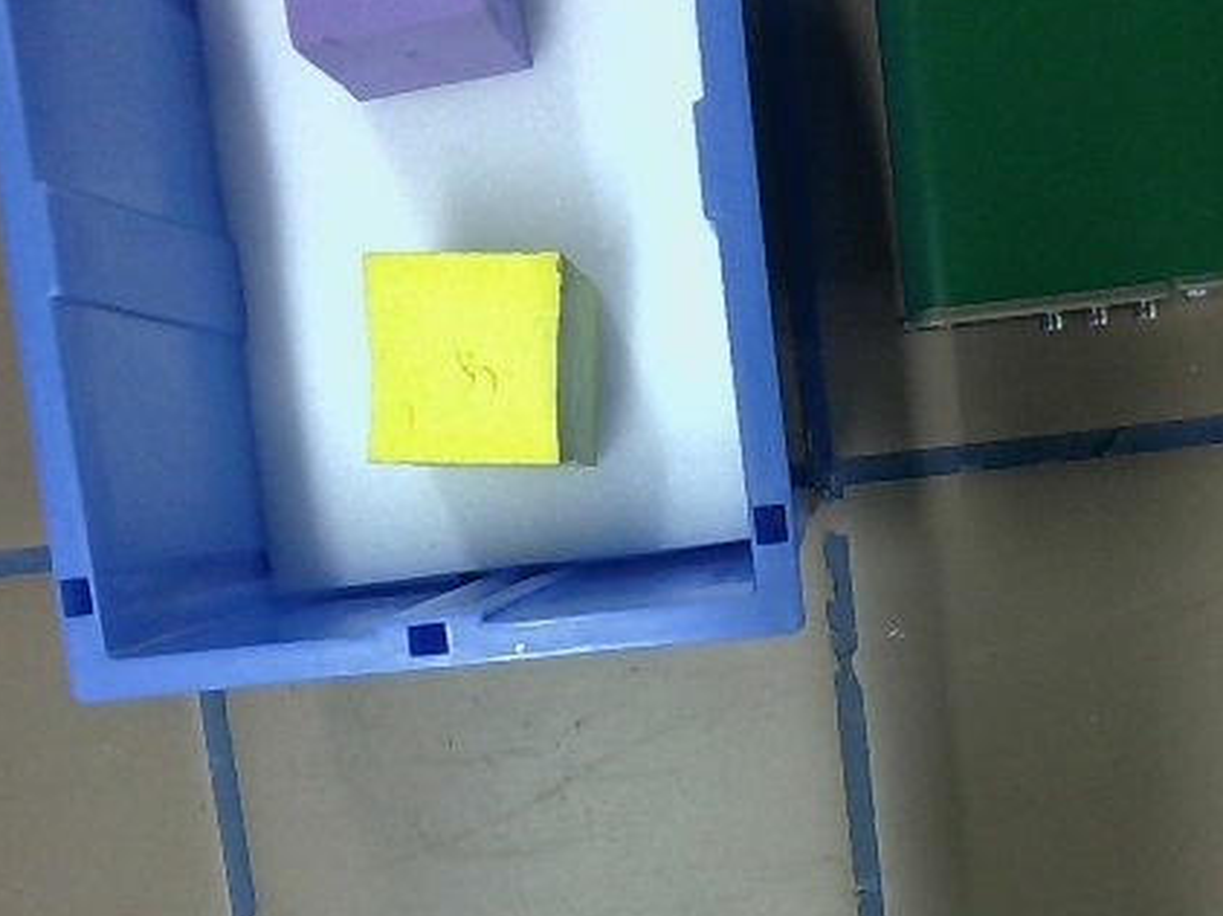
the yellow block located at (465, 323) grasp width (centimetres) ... 6
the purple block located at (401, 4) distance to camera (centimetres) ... 40
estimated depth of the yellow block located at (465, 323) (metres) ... 0.41
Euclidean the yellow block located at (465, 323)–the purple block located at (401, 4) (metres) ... 0.10
